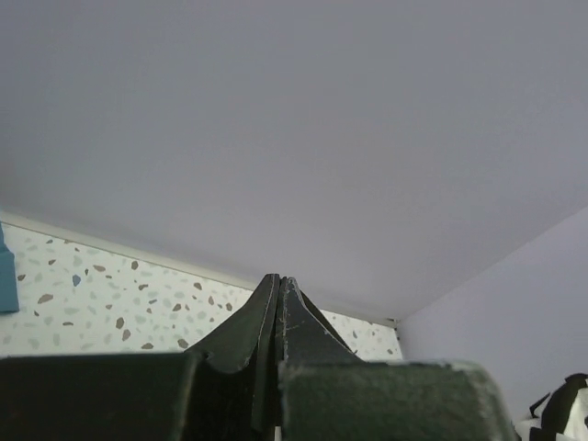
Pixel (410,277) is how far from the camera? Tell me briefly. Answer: That's 90.8 centimetres.
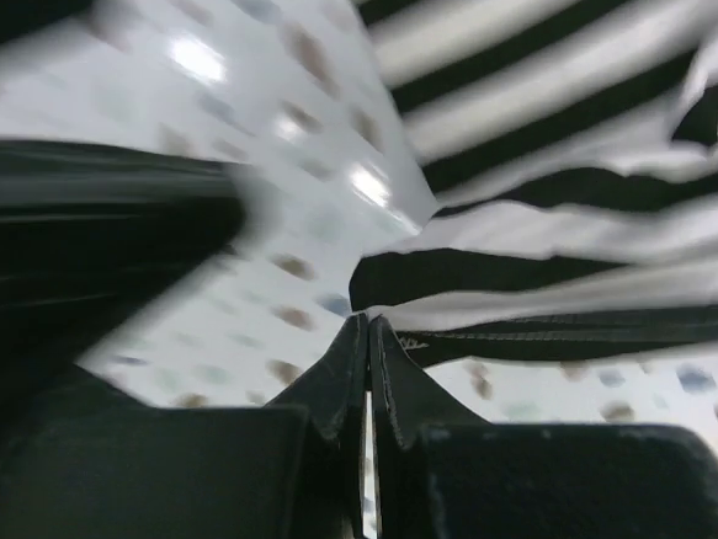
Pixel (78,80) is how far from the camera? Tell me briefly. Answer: That's 22.2 centimetres.
